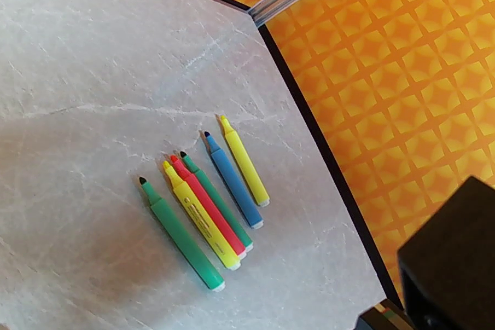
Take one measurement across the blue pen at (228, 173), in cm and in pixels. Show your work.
Actual size ~ 12.3 cm
Edge pixels: (205, 131), (259, 227)
Size in pixels = sqrt((259 - 205)**2 + (227 - 131)**2) = 110 px
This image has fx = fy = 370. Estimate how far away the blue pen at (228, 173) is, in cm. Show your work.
Depth = focal length * actual size / size in pixels = 370 * 12.3 / 110 = 41.4 cm
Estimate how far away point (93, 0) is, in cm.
33.4
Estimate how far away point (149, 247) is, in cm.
28.8
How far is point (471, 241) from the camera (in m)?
0.075
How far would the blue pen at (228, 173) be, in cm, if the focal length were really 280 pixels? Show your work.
Depth = focal length * actual size / size in pixels = 280 * 12.3 / 110 = 31.3 cm
